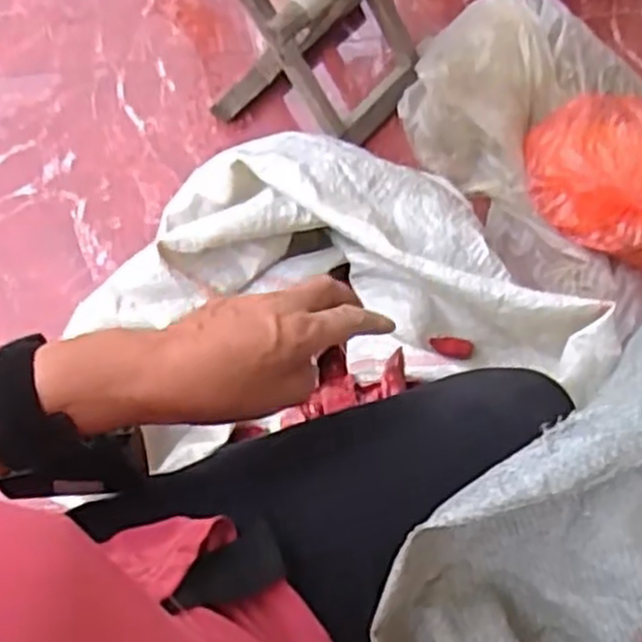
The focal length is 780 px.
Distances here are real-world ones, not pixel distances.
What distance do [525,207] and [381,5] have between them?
0.40 meters

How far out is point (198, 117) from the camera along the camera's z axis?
1195 mm

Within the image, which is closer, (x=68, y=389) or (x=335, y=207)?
(x=68, y=389)

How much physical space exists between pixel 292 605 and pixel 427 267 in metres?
0.51

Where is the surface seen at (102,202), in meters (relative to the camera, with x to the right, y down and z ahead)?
(-0.301, -0.168, 1.165)

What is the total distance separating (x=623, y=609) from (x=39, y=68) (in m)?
1.17

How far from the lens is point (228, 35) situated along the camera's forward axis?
125.7 cm

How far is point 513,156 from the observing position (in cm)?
107.3

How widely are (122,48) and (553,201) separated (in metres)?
0.71

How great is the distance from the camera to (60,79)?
1.24 meters

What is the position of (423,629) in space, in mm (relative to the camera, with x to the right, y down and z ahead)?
(50, 148, 368)

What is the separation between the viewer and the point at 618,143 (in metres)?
1.02

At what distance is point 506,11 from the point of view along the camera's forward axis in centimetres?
109.0

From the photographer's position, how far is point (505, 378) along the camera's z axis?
544 millimetres

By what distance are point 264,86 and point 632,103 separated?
1.771 feet

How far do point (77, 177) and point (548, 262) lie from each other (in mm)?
682

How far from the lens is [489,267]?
0.92m

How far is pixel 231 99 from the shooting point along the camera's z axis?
1.18 m

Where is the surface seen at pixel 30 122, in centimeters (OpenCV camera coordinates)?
(-41.3, -29.0, 121.5)
